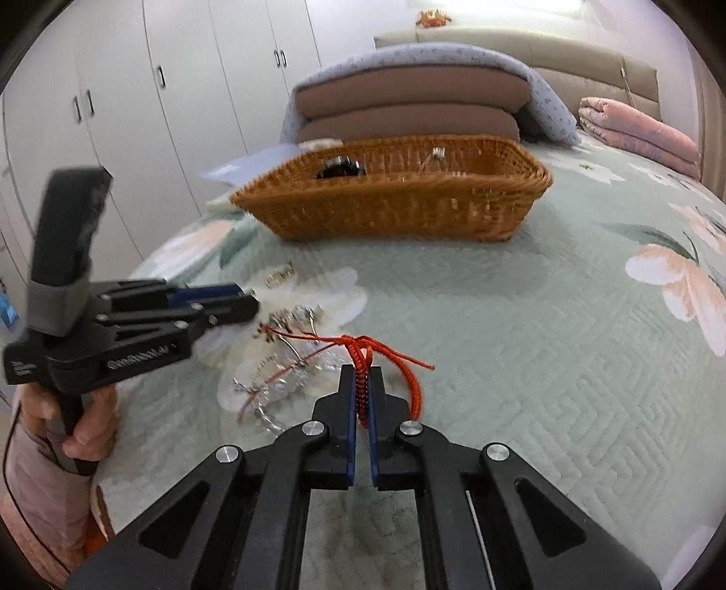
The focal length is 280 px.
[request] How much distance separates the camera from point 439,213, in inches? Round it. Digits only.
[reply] 8
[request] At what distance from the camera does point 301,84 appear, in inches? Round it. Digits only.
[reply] 23
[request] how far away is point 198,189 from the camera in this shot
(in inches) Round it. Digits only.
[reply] 42
